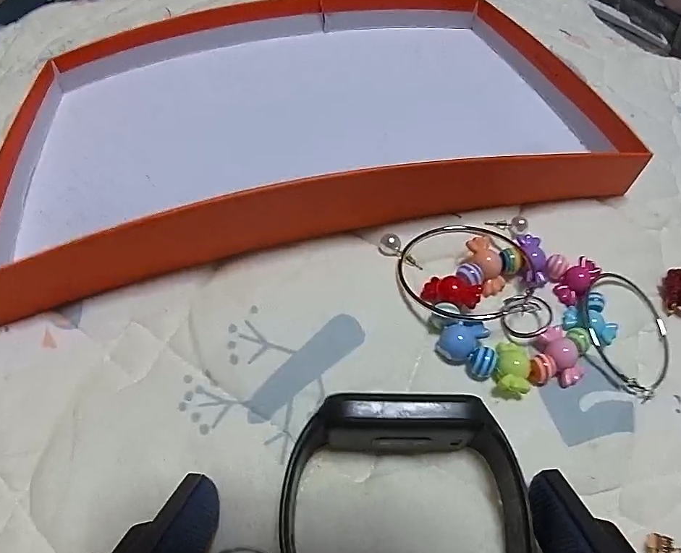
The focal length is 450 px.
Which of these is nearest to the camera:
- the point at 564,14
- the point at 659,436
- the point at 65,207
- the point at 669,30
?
the point at 659,436

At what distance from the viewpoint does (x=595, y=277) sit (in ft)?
0.571

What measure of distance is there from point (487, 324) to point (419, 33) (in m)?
0.263

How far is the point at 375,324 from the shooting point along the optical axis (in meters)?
0.165

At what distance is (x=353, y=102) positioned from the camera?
251mm

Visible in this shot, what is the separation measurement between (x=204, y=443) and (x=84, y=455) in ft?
0.155

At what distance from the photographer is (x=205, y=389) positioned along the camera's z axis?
148 millimetres

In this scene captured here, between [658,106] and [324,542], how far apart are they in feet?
1.421

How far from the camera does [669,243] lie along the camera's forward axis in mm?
204

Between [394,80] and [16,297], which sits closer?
[16,297]

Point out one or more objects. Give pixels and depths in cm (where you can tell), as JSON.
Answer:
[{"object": "black watch", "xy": [404, 546], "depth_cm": 11.8}, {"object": "orange tray", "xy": [298, 207], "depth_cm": 17.0}, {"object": "colourful candy-bead bracelet", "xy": [524, 314]}]

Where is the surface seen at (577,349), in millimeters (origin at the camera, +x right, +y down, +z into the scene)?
(91, 26, 154)

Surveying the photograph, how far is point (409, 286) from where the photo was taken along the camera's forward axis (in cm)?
17.5

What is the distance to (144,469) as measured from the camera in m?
0.129

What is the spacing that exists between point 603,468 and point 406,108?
0.698 feet

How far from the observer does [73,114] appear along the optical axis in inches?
10.17

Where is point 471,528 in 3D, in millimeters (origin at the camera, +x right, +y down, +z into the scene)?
(41, 79, 120)

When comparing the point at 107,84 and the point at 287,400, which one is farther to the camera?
the point at 107,84
